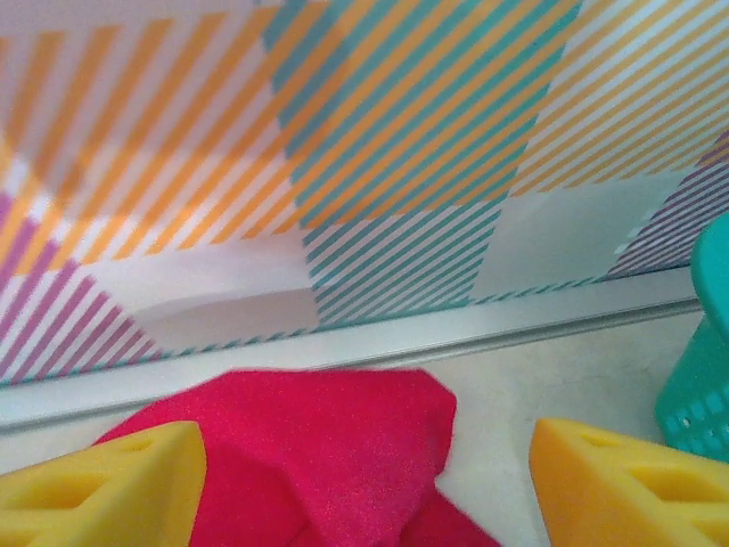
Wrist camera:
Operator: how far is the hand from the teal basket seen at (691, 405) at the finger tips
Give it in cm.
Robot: 15.6 cm
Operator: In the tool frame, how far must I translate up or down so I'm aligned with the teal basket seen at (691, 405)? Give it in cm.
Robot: down 5.2 cm
